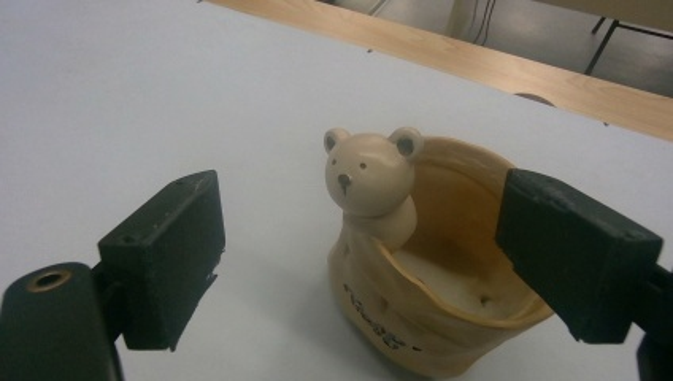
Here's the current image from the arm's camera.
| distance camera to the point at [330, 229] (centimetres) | 20.2 |
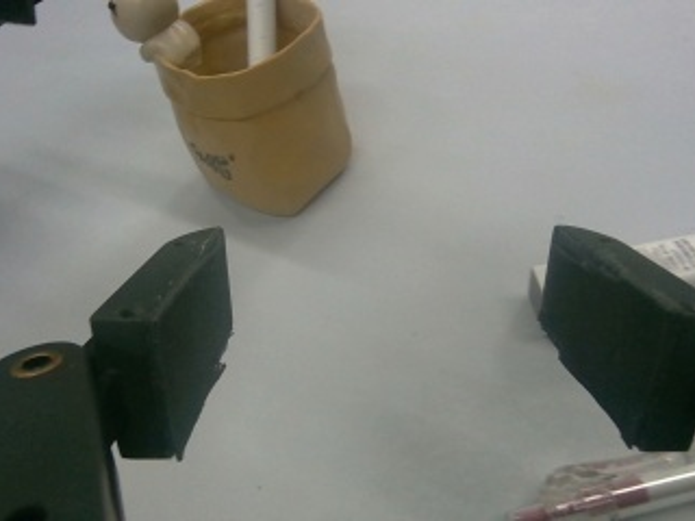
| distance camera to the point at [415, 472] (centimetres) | 14.8 |
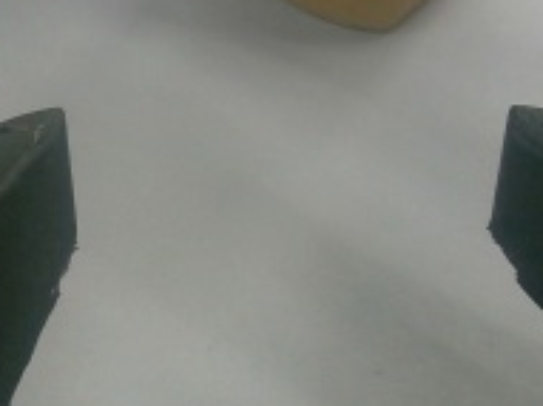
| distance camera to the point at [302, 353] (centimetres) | 13.7 |
